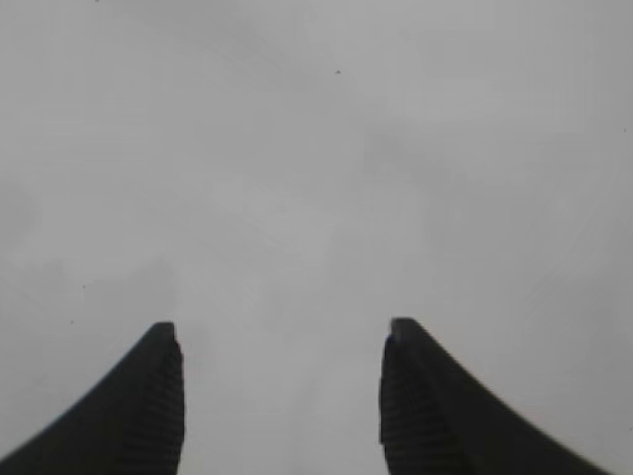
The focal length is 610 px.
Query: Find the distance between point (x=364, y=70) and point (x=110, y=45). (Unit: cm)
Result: 10.4
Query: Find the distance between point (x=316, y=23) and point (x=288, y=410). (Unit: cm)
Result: 17.7
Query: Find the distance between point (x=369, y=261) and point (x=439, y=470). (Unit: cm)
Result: 19.7
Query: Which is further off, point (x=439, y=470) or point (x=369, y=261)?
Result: point (x=369, y=261)
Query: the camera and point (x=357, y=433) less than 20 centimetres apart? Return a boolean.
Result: False
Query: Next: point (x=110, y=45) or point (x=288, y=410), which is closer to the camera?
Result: point (x=110, y=45)
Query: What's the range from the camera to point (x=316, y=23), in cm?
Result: 25.2
